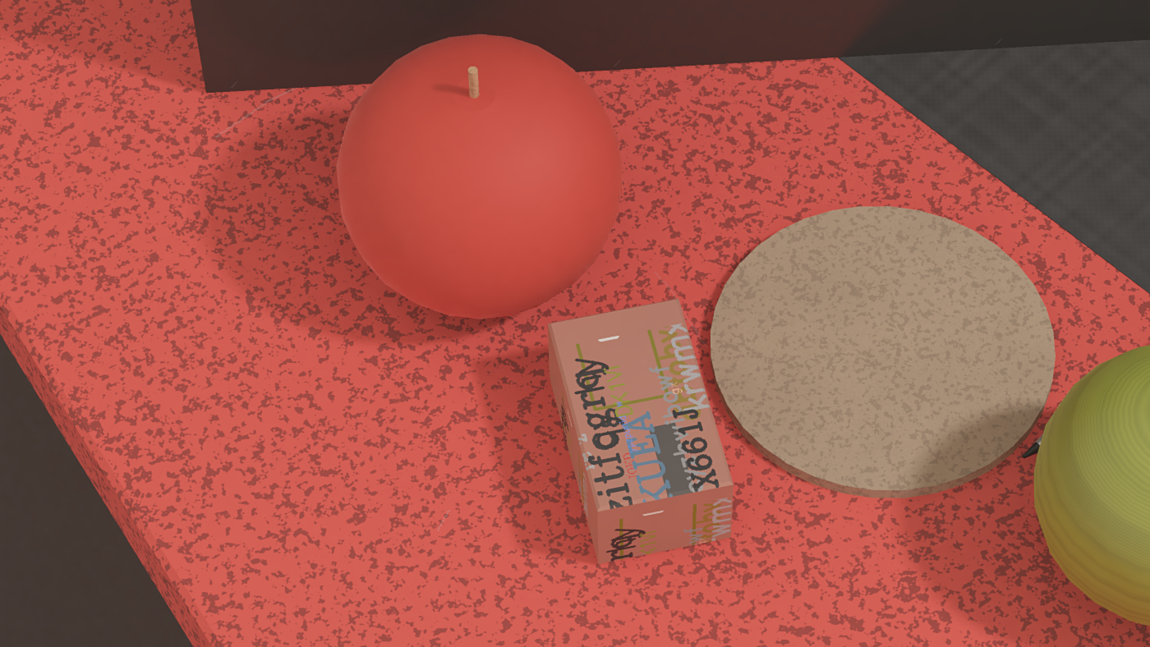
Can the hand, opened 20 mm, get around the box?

No

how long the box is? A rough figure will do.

Around 66 mm, longest side.

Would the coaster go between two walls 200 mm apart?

Yes

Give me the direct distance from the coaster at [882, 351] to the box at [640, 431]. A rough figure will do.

I'd say 82 mm.

